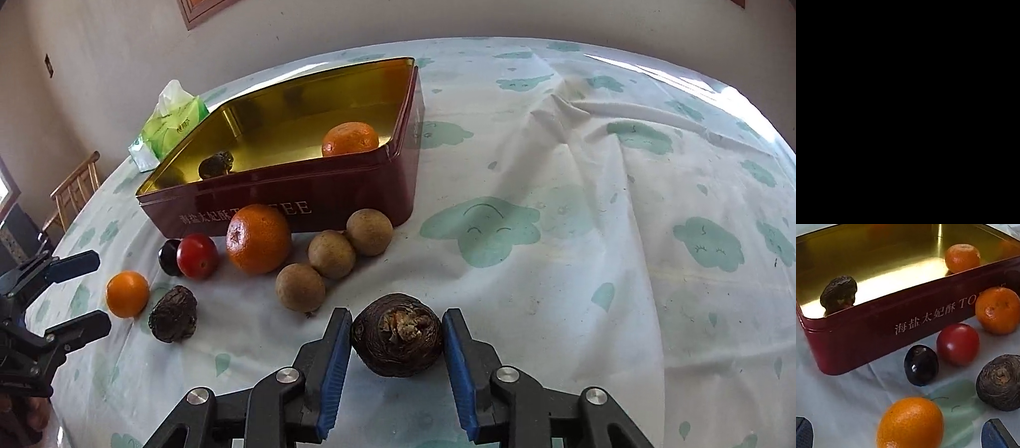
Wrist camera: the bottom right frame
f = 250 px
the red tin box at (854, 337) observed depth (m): 0.16
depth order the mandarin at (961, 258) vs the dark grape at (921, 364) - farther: mandarin
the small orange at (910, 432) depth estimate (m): 0.12
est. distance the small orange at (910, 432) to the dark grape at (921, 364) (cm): 5
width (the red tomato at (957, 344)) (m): 0.03
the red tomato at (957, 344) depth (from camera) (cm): 17
